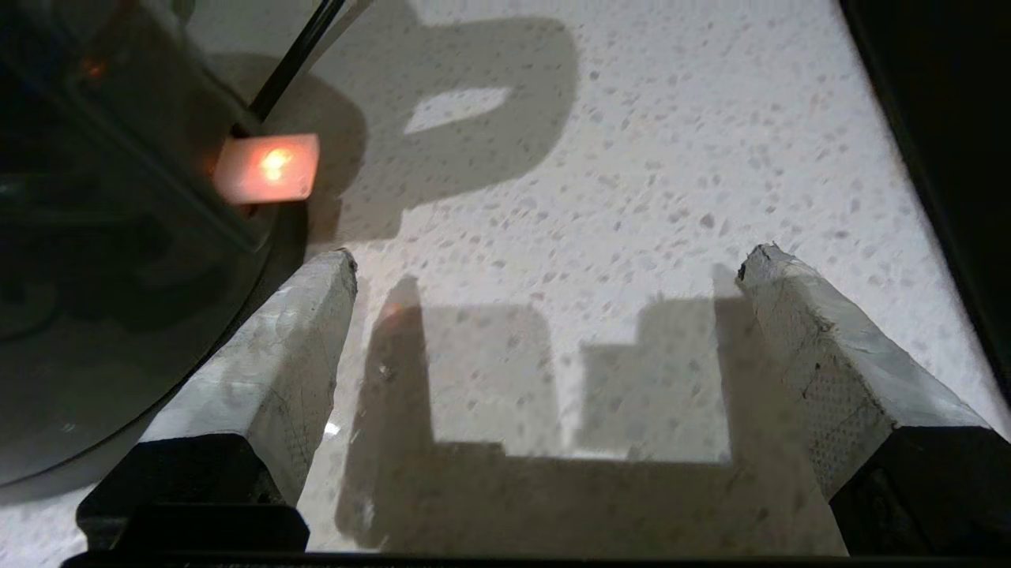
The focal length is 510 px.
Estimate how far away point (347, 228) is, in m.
0.17
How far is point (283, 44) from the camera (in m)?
0.22
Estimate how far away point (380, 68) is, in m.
0.20
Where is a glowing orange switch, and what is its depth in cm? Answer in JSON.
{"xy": [269, 168], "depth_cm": 12.6}
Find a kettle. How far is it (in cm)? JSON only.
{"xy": [95, 237], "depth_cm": 10.2}
